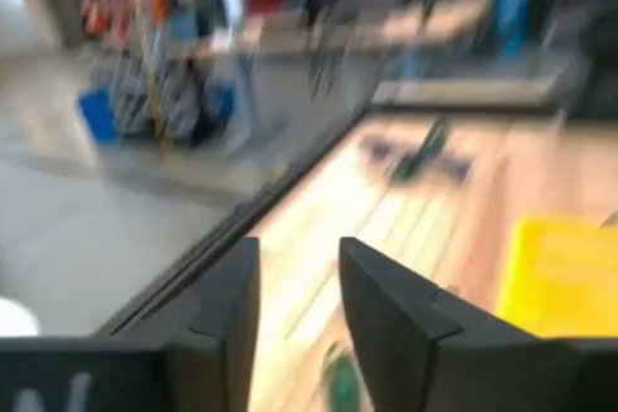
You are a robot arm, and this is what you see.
In the left-right direction, the yellow basket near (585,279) is displaced from the claw by 257 millimeters right.
Aligning the fingers with the yellow basket, as seen in the wrist camera, takes a vertical move of 134 millimeters down.
The remaining forward travel before the fingers are even with the yellow basket is 199 millimeters.
